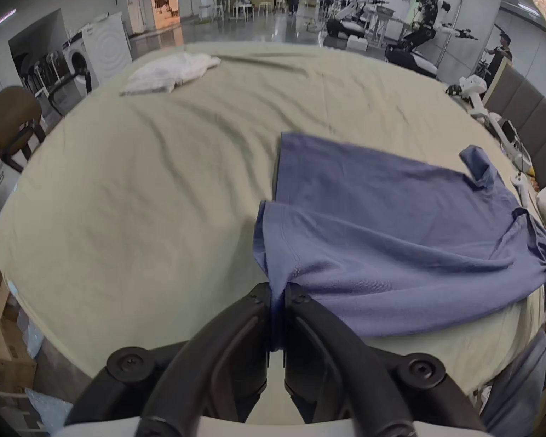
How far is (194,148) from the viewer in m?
0.294

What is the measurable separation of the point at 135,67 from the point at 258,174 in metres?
0.851

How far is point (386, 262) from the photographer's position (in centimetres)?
20.1

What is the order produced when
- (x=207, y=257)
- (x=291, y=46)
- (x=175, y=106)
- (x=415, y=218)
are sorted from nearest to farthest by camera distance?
1. (x=207, y=257)
2. (x=415, y=218)
3. (x=175, y=106)
4. (x=291, y=46)

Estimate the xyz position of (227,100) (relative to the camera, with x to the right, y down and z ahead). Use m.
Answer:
(-0.099, -0.246, 0.366)

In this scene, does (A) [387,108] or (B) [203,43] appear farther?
(B) [203,43]

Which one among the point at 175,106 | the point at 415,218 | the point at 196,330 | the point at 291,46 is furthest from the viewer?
the point at 291,46

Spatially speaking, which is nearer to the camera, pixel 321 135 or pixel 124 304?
pixel 124 304

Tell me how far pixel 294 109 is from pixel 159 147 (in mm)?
264

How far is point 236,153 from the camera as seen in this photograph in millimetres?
289

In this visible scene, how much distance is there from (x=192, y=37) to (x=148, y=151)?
13.534ft

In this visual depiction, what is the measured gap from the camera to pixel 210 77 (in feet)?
1.410

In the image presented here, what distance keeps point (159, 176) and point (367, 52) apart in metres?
3.497

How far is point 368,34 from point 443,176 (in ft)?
14.555

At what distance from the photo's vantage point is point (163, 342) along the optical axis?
0.166 metres

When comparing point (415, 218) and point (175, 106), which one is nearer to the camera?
point (415, 218)

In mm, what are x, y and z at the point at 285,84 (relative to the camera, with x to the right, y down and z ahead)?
(27, -318, 408)

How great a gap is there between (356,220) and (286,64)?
51.0cm

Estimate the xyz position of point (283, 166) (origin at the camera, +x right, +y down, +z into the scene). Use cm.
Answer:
(1.5, -7.4, 27.6)

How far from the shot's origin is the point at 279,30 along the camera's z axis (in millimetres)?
2583

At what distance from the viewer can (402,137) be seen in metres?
0.334

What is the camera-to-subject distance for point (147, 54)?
2.137 ft

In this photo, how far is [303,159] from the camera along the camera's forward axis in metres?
0.283
